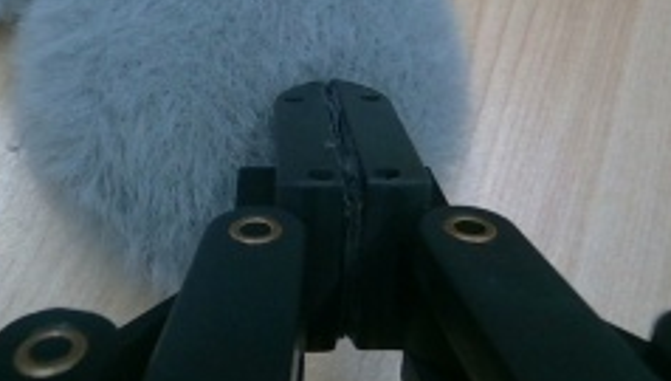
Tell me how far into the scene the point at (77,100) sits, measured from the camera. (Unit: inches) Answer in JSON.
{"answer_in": 3.9}
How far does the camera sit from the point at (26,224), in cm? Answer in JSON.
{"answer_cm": 10.9}
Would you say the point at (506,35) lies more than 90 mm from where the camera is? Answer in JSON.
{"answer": true}
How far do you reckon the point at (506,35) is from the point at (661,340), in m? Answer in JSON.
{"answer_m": 0.091}
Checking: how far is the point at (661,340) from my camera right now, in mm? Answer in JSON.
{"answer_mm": 64}
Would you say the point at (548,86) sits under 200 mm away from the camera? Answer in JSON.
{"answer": true}
